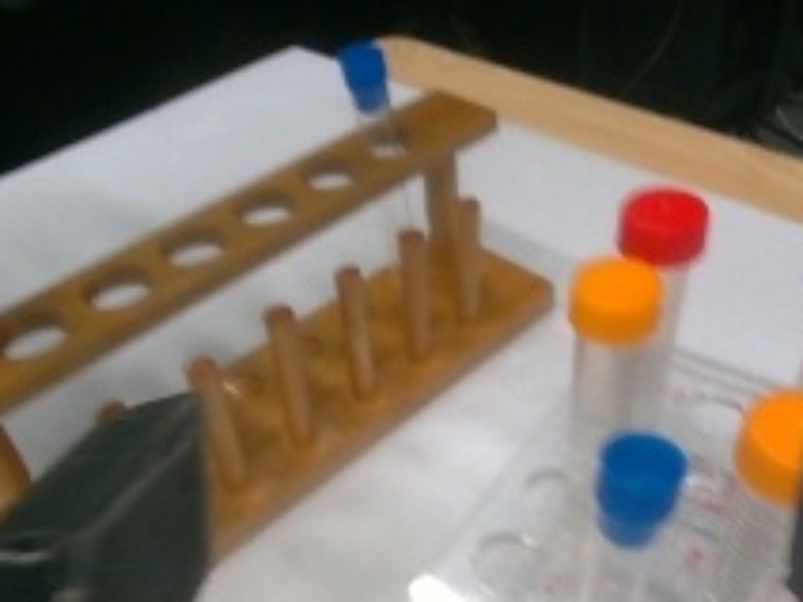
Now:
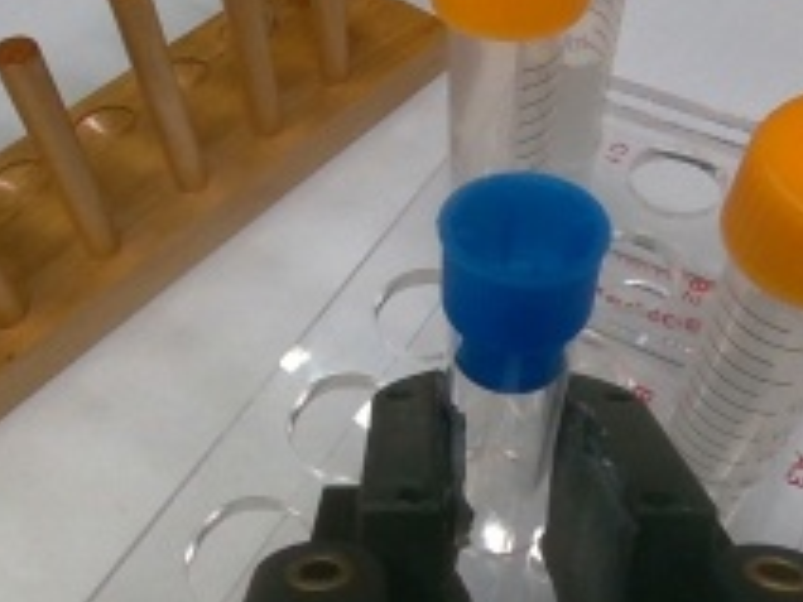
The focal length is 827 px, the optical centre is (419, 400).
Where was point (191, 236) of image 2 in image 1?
[364, 433]
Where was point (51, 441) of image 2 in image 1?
[259, 578]
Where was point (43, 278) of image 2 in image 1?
[260, 459]
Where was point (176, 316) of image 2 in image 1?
[349, 491]
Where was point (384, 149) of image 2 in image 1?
[502, 372]
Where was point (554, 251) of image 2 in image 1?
[646, 471]
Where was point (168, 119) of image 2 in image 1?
[359, 352]
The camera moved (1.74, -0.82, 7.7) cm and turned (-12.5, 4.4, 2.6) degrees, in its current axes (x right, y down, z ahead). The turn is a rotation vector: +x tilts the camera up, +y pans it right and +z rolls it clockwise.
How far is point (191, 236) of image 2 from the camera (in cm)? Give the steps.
In image 1: (364, 433)
Lens distortion: small
Corrected for the turn = (364, 433) rotated by (12.5, -4.4, -2.6) degrees = (296, 254)
Disparity in x = 296 - 191 = 105 px
Pixels from centre = 296 - 419 = -123 px
Depth = (focal length * move right - pixels from centre * move ahead) / disparity = (827 * 1.74 - (-123) * 7.7) / 105 = (1438.98 - (-947.1)) / 105 = 2386.08 / 105 = 22.7 cm
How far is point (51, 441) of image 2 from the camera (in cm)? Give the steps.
In image 1: (259, 578)
Lens distortion: small
Corrected for the turn = (259, 578) rotated by (12.5, -4.4, -2.6) degrees = (201, 405)
Disparity in x = 201 - 51 = 150 px
Pixels from centre = 201 - 419 = -218 px
Depth = (focal length * move right - pixels from centre * move ahead) / disparity = (827 * 1.74 - (-218) * 7.7) / 150 = (1438.98 - (-1678.6)) / 150 = 3117.58 / 150 = 20.8 cm
